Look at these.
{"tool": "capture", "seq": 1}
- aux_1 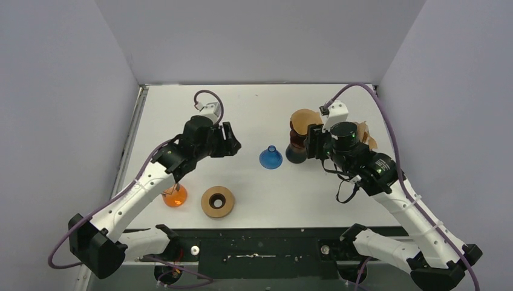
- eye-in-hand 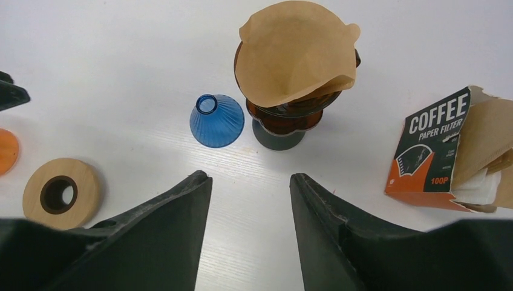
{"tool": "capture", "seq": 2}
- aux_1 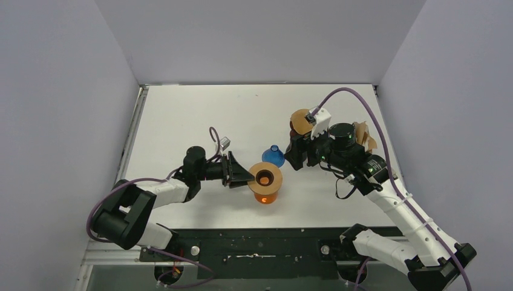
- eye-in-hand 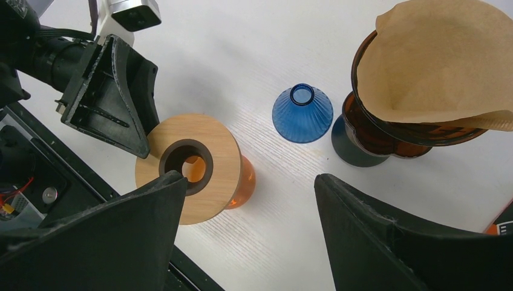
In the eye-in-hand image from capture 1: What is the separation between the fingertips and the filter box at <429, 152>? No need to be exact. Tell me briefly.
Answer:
Distance is 0.30 metres.
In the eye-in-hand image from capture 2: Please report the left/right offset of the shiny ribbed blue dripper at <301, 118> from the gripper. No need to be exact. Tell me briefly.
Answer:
It's 0.07 metres right.
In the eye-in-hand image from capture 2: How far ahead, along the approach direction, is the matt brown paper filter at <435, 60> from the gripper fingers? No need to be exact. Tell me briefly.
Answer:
About 0.11 metres.
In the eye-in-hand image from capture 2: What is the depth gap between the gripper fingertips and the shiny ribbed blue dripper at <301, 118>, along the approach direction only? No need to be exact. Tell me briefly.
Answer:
0.18 metres along the approach axis.
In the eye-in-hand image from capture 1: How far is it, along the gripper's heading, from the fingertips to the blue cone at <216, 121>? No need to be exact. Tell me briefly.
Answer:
Looks like 0.20 metres.
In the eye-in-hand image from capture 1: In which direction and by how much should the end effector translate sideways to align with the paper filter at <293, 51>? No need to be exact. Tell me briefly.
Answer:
About 0.04 metres right, I think.
